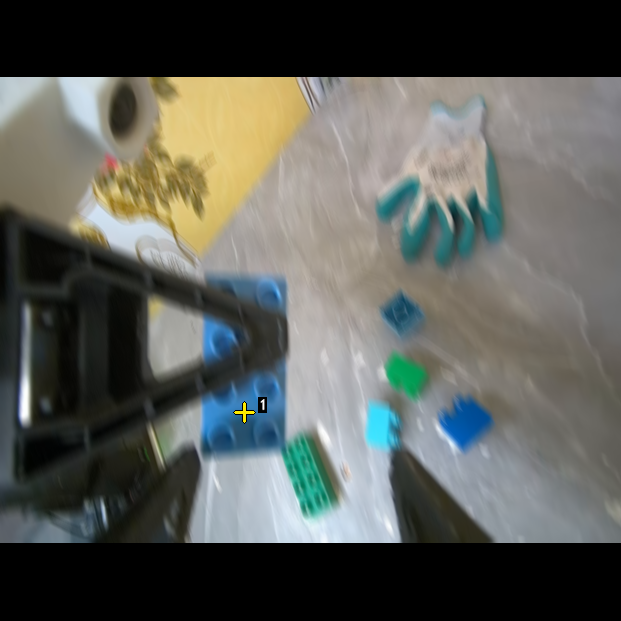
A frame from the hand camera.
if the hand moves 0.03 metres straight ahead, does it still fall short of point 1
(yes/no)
No
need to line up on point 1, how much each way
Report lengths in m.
Slide 0.018 metres to the left and 0.006 metres up.
